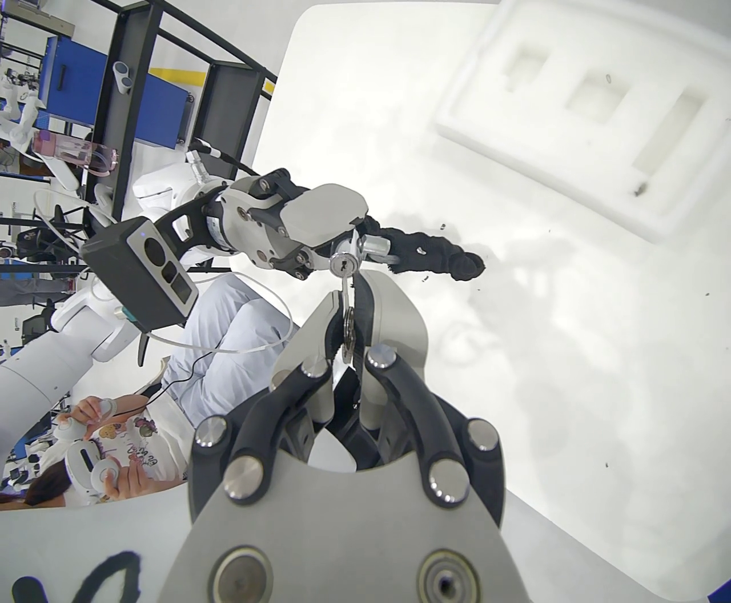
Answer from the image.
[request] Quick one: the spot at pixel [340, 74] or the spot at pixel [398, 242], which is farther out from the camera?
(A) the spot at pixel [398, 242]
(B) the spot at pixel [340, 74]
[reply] B
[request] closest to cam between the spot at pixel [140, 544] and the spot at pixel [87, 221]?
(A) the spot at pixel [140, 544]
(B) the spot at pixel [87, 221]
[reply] A
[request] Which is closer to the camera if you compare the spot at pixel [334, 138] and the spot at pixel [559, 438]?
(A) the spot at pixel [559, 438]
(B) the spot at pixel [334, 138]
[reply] A
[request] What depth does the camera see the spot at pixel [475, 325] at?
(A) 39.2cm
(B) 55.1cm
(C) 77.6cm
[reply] A
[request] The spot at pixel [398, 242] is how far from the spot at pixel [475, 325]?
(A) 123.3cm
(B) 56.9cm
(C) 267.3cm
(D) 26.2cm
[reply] D
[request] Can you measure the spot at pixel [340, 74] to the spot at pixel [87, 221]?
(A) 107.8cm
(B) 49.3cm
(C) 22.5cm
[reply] A
